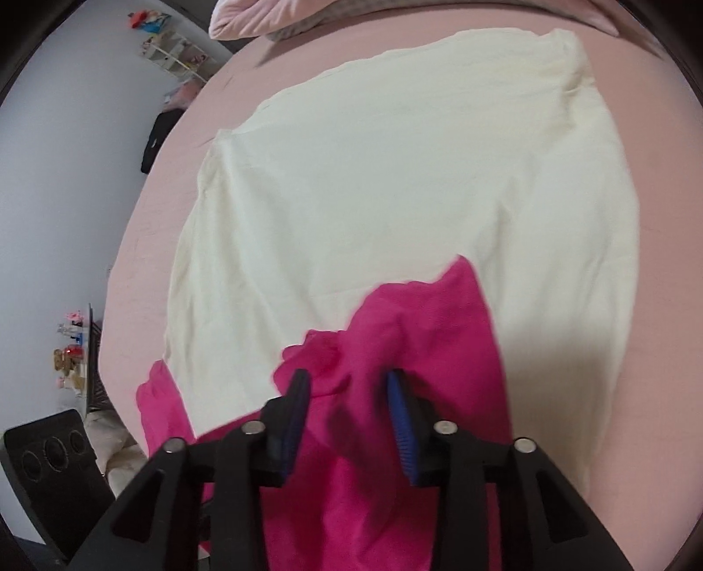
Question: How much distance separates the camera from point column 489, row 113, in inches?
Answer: 6 inches

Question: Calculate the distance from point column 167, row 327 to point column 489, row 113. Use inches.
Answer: 17 inches

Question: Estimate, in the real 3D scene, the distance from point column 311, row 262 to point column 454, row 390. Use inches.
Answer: 5 inches

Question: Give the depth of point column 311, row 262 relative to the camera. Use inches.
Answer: 8 inches

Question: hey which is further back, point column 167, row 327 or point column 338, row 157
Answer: point column 167, row 327

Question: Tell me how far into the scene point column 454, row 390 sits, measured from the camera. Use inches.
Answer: 5 inches

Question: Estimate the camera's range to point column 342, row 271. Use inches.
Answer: 7 inches

